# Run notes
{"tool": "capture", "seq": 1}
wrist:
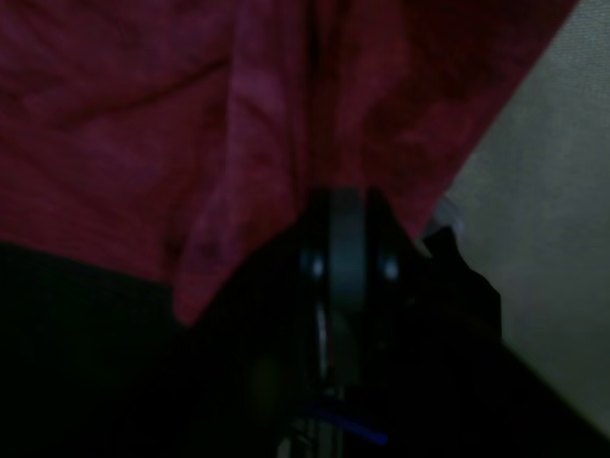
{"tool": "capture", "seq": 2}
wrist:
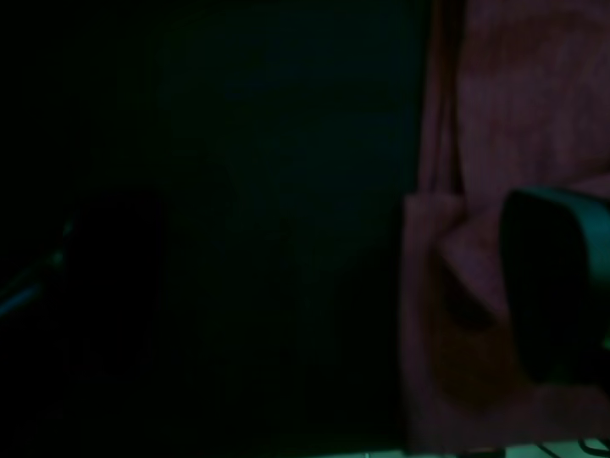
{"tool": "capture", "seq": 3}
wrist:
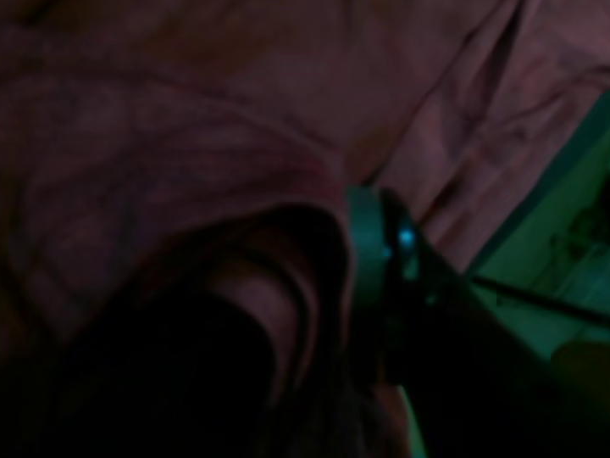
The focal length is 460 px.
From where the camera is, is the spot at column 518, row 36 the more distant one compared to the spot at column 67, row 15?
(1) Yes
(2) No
(1) Yes
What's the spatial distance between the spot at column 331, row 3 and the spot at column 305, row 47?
1.9 centimetres
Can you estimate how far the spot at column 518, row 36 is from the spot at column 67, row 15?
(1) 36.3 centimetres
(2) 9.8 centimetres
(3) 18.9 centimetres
(3) 18.9 centimetres
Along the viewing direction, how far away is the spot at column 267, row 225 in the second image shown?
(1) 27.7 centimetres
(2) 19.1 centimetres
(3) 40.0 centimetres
(2) 19.1 centimetres
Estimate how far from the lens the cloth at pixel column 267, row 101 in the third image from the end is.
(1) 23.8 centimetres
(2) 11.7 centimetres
(2) 11.7 centimetres
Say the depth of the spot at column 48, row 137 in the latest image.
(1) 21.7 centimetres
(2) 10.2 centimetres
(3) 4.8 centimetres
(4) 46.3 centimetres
(2) 10.2 centimetres
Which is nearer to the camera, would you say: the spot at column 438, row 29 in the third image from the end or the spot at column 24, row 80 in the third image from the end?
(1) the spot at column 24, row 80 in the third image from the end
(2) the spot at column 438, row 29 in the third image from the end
(2) the spot at column 438, row 29 in the third image from the end
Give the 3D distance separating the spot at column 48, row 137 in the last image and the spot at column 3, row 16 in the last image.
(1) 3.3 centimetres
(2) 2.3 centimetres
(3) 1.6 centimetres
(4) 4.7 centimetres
(1) 3.3 centimetres
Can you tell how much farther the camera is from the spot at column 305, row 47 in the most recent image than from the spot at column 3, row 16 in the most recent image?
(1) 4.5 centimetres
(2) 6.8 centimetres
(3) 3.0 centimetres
(1) 4.5 centimetres
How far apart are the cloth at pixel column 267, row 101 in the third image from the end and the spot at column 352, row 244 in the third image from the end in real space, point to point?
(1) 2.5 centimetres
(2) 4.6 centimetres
(2) 4.6 centimetres
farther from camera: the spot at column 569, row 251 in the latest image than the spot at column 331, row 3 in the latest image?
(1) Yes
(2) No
(1) Yes
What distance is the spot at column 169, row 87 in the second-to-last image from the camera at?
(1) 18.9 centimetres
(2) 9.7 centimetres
(1) 18.9 centimetres
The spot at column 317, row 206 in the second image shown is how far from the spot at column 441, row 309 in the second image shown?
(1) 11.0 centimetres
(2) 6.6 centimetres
(2) 6.6 centimetres
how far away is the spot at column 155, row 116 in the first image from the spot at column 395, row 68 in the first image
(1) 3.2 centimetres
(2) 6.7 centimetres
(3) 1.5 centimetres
(2) 6.7 centimetres
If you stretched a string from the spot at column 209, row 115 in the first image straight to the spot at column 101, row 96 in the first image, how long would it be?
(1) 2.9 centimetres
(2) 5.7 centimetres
(1) 2.9 centimetres
